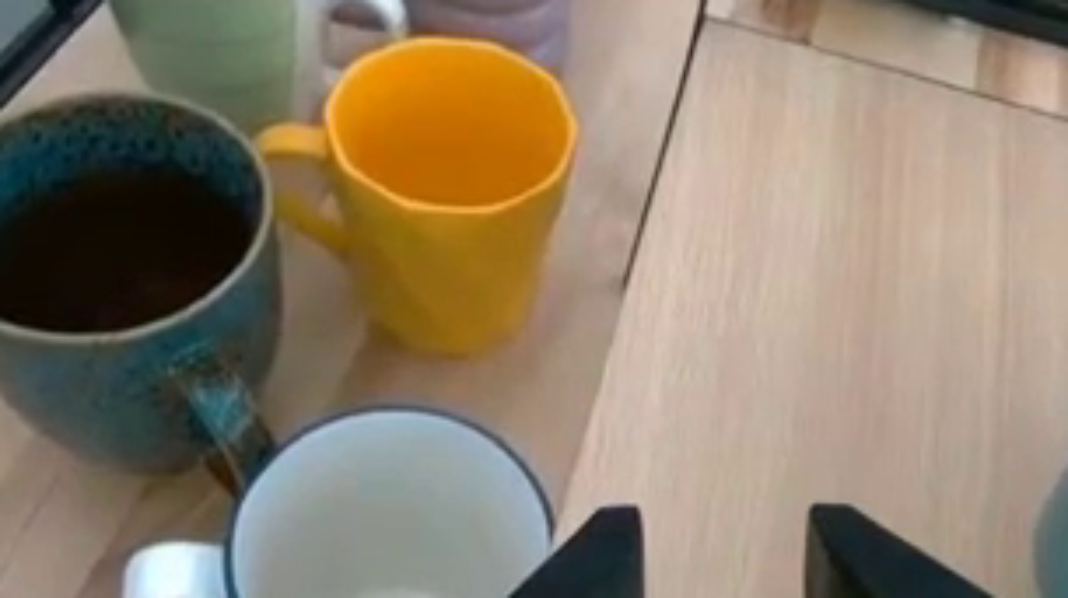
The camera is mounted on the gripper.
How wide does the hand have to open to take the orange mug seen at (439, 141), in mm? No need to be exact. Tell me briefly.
103 mm, roughly.

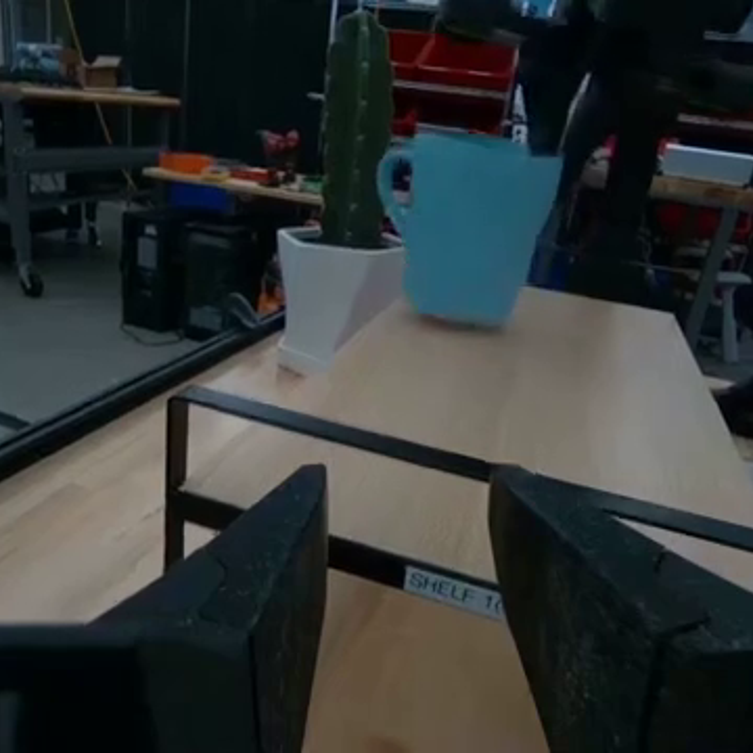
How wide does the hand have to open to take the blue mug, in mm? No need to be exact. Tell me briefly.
92 mm, roughly.

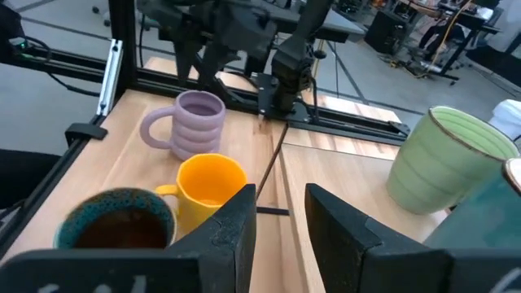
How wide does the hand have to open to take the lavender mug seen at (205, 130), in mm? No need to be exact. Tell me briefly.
117 mm, roughly.

